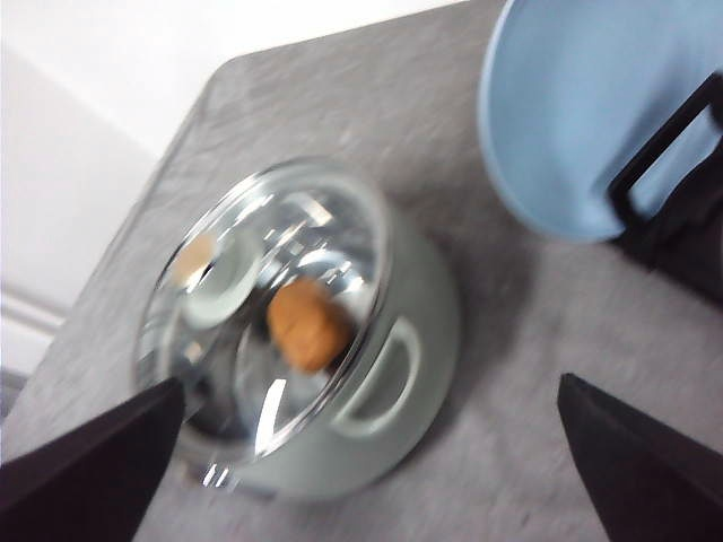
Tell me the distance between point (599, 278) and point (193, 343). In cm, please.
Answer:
The distance is about 33.1 cm.
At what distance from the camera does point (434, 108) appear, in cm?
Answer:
57.4 cm.
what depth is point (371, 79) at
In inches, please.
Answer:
Looks like 26.3 in.
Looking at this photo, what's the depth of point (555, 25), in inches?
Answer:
I'd estimate 12.5 in.
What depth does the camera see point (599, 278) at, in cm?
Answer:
I'd estimate 38.6 cm.
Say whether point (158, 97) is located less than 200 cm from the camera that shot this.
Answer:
Yes.
